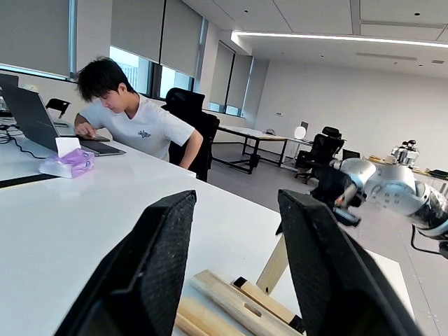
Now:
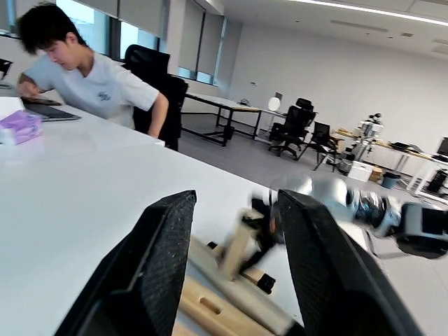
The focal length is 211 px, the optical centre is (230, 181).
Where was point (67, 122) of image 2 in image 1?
[114, 157]
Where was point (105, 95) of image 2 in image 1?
[146, 133]
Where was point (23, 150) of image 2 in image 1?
[77, 182]
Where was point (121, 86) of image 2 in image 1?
[160, 124]
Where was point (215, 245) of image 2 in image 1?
[242, 279]
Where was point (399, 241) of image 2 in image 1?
moved
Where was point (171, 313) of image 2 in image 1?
on the gripper
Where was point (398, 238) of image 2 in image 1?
moved
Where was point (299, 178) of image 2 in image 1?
hidden
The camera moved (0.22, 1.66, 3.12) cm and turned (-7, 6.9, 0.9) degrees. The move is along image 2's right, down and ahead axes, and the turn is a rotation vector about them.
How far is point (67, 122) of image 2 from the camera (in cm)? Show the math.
In image 1: (114, 157)
Lens distortion: small
Without the rotation = (114, 157) rotated by (7, -6.9, -0.9) degrees = (75, 130)
Disparity in x = 75 - 67 = 8 px, too small to triangulate
Depth by eye ≈ 77.7 cm
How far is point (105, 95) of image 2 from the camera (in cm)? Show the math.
In image 1: (146, 133)
Lens distortion: small
Without the rotation = (146, 133) rotated by (7, -6.9, -0.9) degrees = (110, 103)
Disparity in y = 103 - 95 = 8 px, too small to triangulate
Depth by eye ≈ 97.8 cm
